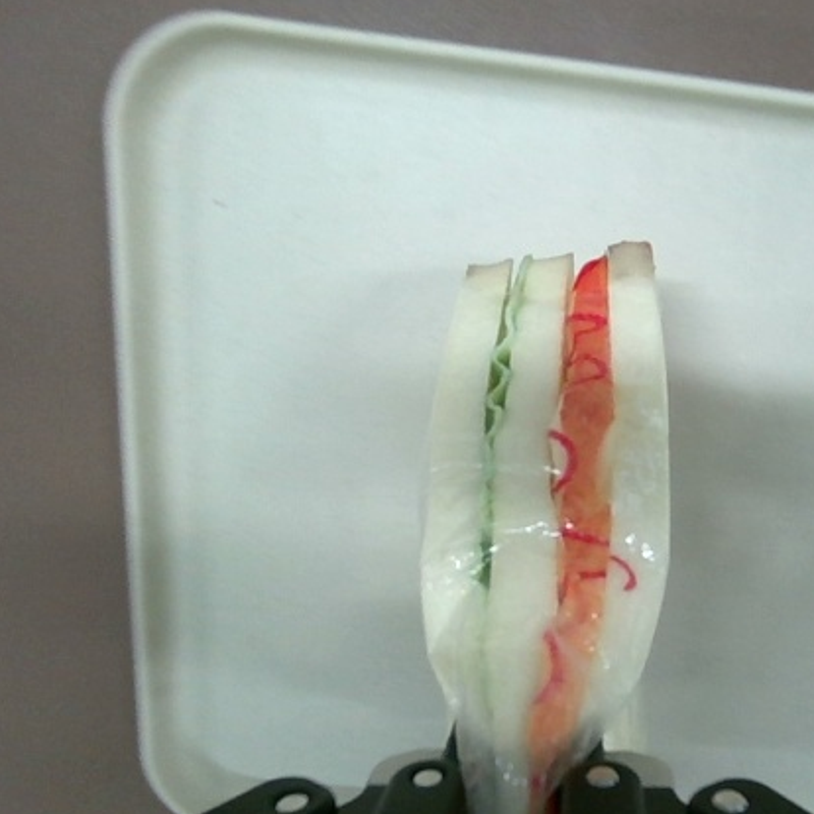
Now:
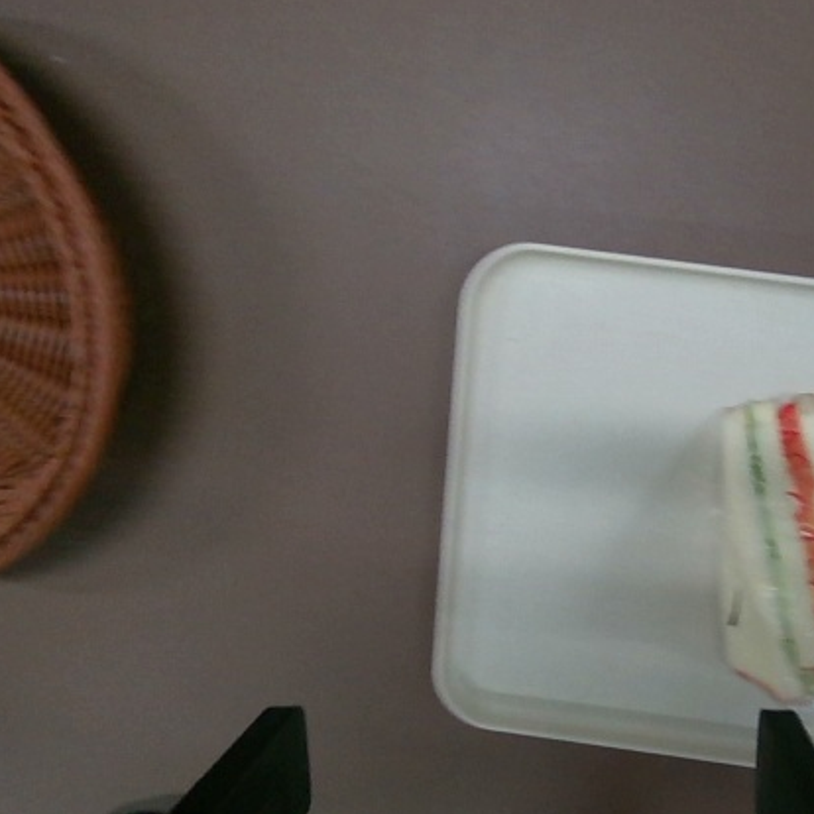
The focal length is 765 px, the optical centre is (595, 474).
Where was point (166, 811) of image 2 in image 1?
on the gripper
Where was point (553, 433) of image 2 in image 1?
[304, 366]
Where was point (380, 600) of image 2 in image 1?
[50, 644]
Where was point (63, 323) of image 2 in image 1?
out of view
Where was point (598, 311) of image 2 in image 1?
[363, 149]
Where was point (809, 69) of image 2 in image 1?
out of view
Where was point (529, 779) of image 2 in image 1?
out of view
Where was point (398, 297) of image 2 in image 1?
[1, 123]
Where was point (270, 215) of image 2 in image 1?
out of view
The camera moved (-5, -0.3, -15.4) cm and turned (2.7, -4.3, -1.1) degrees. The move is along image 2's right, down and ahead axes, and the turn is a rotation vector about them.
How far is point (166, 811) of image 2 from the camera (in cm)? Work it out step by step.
In image 1: it moves with the camera, so can't triangulate
Depth by eye ≈ 10.9 cm
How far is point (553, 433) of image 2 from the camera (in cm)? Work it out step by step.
In image 1: (304, 366)
Lens distortion: small
With the camera's turn undone = (304, 366) rotated by (-2.7, 4.3, 1.1) degrees = (371, 400)
Parallax in x = 371 - 553 = -182 px
Pixels from centre = 371 - 595 = -224 px
Depth = (focal length · move right - pixels from centre · move ahead) / parallax = (765 · (-5) - (-224) · (-15.4)) / (-182) = (-3825 - 3449.6) / (-182) = -7274.6 / (-182) = 40.0 cm
